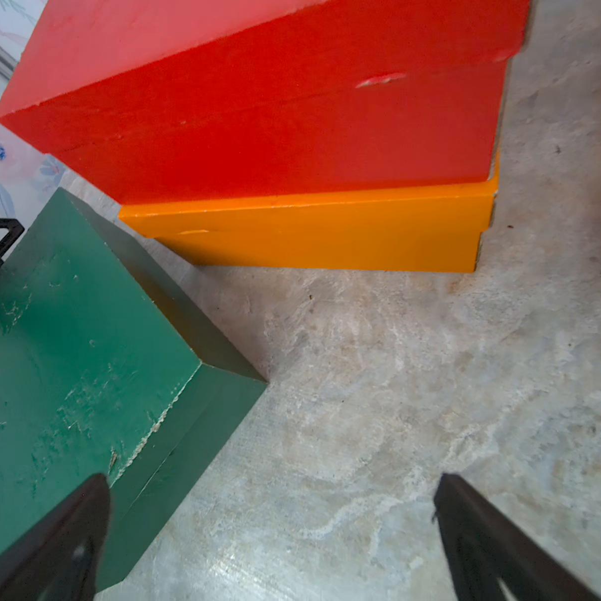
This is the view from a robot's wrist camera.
### To bring the orange shoebox at [395, 228] to the red shoebox at [185, 98], is the motion to the right or to the left in the image?
Left.

### Which vertical direction, in this photo, should the gripper move to close the distance between itself and the orange shoebox at [395, 228]?
Up.

### With the red shoebox at [185, 98] as the fixed target, is the orange shoebox at [395, 228] moved down or up in the image?
Up.

